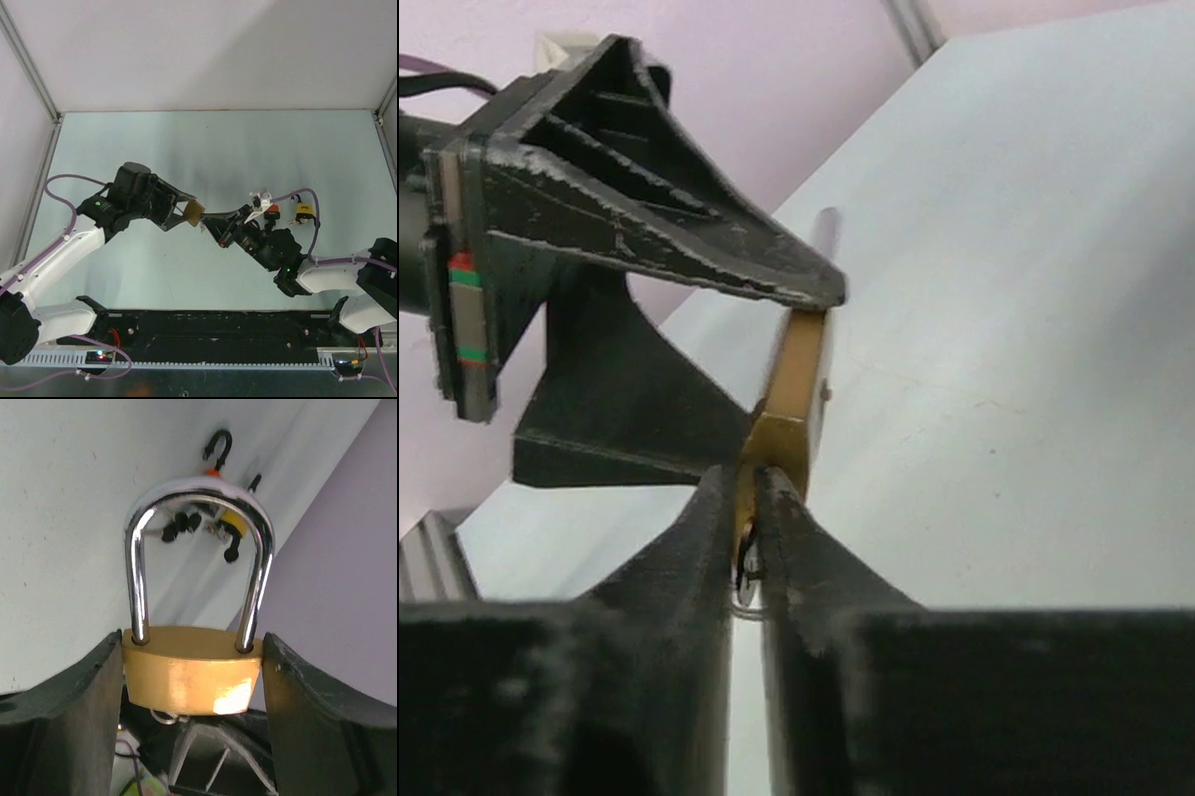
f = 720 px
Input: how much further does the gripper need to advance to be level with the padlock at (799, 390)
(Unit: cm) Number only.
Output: 1.4
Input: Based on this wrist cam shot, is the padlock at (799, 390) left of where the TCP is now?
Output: no
